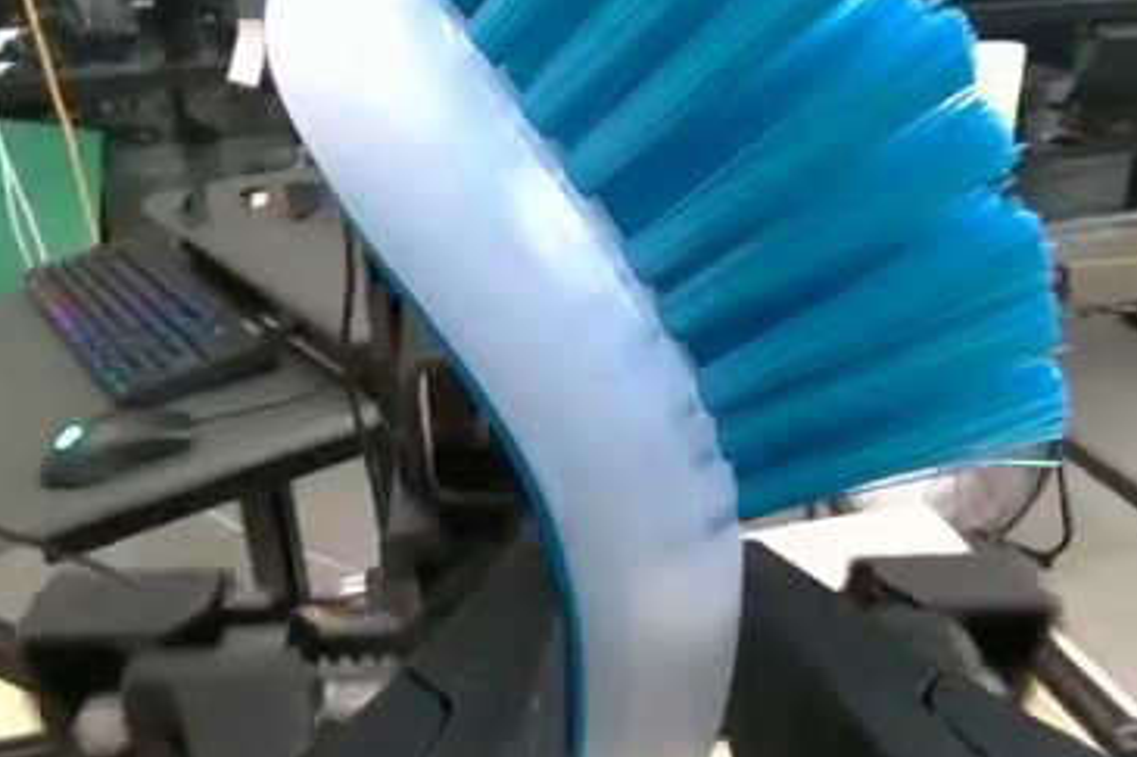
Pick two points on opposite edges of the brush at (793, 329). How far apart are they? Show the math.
Actual size ≈ 4.6 cm
Endpoints: (495, 423), (1045, 250)
Size in pixels = √((1045 - 495)² + (423 - 250)²) = 577 px
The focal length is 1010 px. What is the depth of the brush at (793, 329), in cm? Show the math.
Depth = focal length · actual size / size in pixels = 1010 · 4.6 / 577 = 8.1 cm
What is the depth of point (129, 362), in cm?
97.3
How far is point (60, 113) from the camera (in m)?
3.076
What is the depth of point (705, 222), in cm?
7.8
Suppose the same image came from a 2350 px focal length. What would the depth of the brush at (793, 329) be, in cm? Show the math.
Depth = focal length · actual size / size in pixels = 2350 · 4.6 / 577 = 18.7 cm
